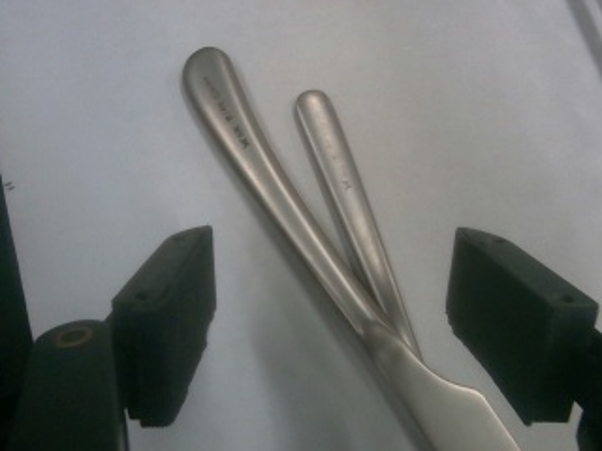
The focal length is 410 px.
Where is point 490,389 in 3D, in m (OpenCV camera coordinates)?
(0.060, 0.053, 0.131)

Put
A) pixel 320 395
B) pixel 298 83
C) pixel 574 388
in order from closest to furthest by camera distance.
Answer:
pixel 574 388
pixel 320 395
pixel 298 83

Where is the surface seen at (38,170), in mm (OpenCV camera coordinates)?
(-84, -18, 129)

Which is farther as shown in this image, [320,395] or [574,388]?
[320,395]

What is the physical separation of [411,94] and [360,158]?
0.03m

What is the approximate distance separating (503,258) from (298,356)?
0.07m

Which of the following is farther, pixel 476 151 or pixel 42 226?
pixel 476 151

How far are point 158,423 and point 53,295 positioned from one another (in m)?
0.07

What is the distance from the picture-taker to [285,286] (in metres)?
0.13

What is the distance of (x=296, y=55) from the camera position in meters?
0.15

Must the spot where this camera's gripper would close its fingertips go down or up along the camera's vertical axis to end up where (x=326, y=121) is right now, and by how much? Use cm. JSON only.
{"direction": "up", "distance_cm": 4.3}

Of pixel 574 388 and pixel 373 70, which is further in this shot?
pixel 373 70

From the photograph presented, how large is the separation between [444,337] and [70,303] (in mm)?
117

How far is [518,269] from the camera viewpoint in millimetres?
76

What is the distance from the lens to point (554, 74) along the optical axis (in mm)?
158

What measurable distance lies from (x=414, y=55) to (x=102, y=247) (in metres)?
0.13

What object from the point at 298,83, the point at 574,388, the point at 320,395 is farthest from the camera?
the point at 298,83

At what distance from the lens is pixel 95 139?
133 mm

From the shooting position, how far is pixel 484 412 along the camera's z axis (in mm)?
117

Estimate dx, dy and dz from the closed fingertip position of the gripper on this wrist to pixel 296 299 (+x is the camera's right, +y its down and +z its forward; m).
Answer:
(-0.009, 0.017, 0.017)

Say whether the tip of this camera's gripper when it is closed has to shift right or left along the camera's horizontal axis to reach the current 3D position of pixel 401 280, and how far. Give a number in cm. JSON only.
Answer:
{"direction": "right", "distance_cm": 2.6}

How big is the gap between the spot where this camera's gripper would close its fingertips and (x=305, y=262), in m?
0.02

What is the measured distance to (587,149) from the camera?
0.15m

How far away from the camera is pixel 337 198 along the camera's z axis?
0.14 metres

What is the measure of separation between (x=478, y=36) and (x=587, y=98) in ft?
0.16

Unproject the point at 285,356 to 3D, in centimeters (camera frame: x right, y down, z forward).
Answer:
(-0.5, 4.0, 12.6)

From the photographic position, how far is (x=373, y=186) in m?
0.14
